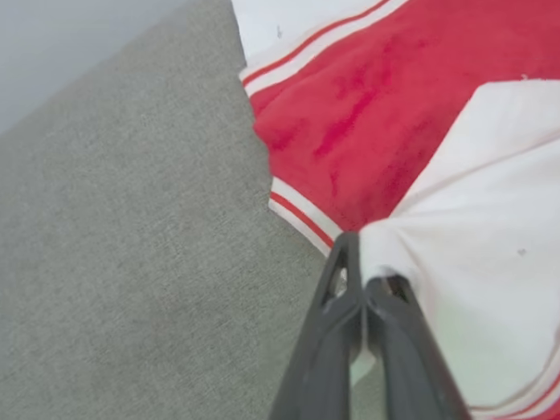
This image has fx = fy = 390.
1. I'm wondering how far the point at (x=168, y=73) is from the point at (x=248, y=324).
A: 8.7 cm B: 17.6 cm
B: 17.6 cm
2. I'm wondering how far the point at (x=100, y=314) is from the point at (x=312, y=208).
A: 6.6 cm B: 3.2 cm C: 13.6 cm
C: 13.6 cm
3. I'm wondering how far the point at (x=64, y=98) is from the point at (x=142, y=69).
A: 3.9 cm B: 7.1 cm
B: 7.1 cm
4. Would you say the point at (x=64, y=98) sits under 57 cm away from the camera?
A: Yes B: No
A: Yes
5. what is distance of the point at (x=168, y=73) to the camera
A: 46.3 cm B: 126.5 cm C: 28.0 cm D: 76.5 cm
C: 28.0 cm
